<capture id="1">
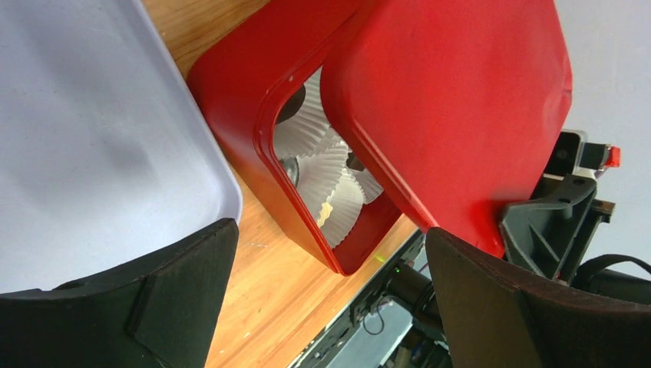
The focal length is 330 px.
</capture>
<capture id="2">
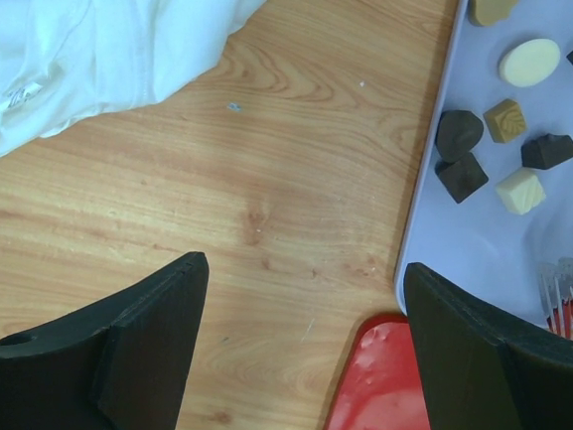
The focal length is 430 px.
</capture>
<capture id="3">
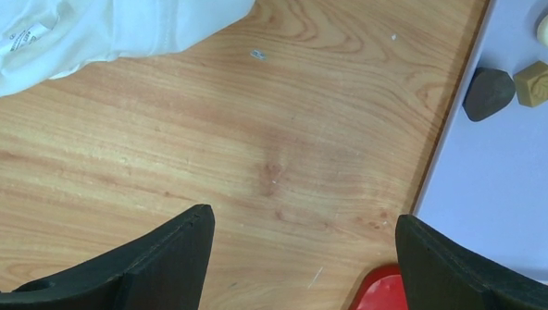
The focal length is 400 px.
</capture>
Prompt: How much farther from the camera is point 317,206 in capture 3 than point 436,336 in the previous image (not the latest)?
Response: 6.8 inches

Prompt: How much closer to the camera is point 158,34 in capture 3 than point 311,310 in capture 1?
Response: 8.1 inches

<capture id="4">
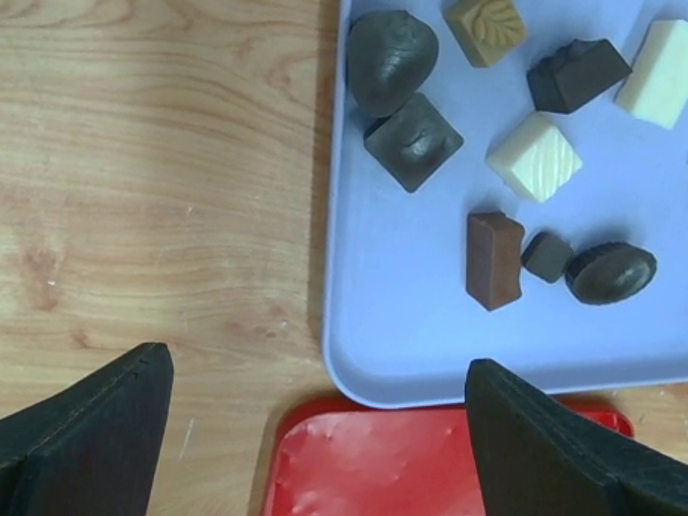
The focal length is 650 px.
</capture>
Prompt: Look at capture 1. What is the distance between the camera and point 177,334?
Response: 3.7 inches

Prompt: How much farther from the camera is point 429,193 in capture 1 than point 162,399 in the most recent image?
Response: 0.9 inches

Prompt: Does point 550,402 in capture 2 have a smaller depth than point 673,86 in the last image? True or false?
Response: true

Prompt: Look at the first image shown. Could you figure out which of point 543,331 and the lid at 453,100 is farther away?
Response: the lid at 453,100

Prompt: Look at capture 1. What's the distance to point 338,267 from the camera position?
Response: 9.6 inches

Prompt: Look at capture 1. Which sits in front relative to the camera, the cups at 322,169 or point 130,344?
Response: point 130,344

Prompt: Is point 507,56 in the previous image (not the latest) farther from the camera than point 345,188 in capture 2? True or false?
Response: false

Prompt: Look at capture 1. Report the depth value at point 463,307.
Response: 4.1 inches

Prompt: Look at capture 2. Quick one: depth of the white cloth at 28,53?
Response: 8.0 inches

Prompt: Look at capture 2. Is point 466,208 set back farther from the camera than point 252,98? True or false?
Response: true

